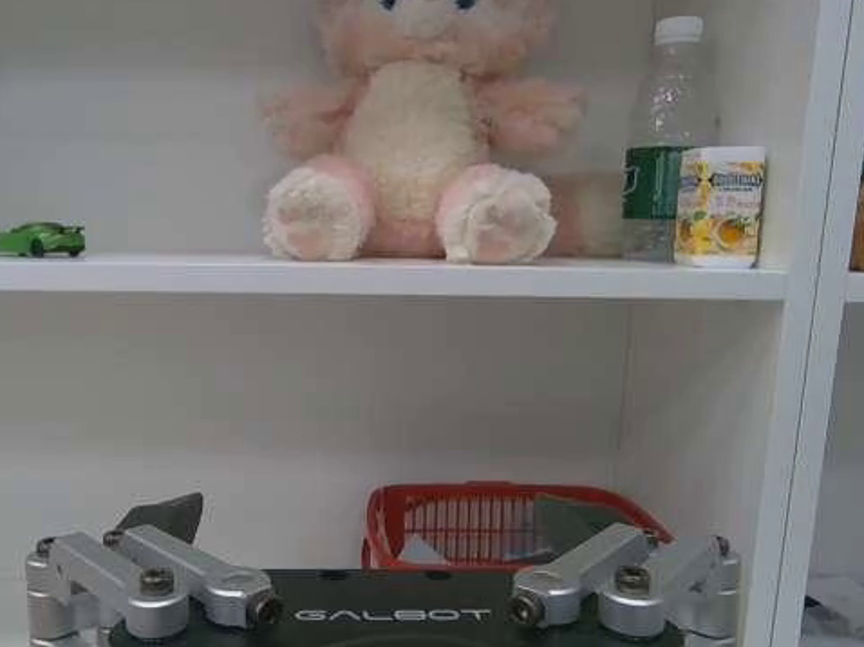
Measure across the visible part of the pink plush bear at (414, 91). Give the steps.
True size ≈ 21.5 cm
Endpoints: (299, 89), (579, 95)
Size in the image = √((579 − 299)² + (95 − 89)²) = 280 px
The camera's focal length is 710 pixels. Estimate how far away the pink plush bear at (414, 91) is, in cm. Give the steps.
Distance from the camera = focal length × true size ÷ size in the image = 710 × 21.5 ÷ 280 = 54.5 cm
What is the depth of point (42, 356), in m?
0.698
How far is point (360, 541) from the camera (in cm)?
72.6
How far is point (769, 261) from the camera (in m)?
0.464
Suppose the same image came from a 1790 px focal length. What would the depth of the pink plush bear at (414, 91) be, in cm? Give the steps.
Distance from the camera = focal length × true size ÷ size in the image = 1790 × 21.5 ÷ 280 = 137.4 cm
